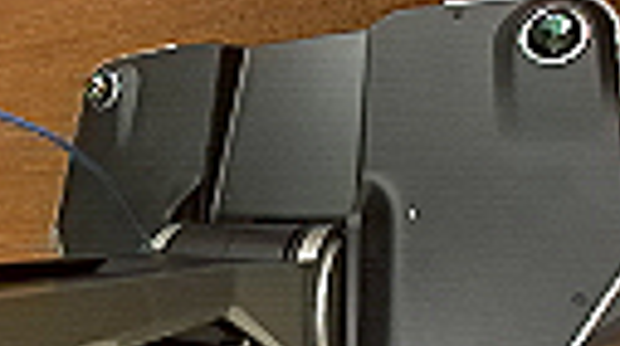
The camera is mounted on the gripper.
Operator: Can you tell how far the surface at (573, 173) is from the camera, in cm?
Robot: 37.1 centimetres, roughly.
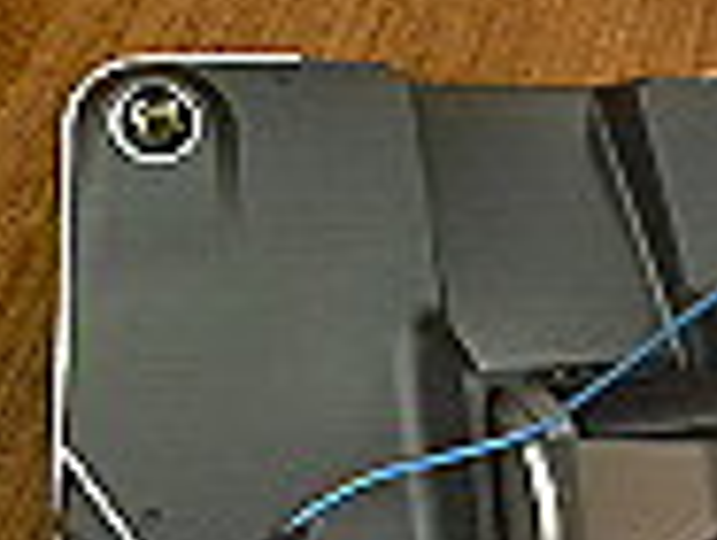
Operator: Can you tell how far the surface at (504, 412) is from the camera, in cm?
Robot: 36.9 centimetres, roughly.
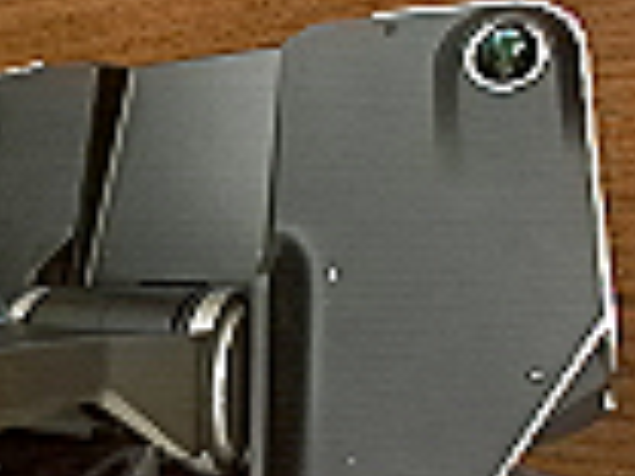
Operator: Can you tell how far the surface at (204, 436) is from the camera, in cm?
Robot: 33.2 centimetres, roughly.
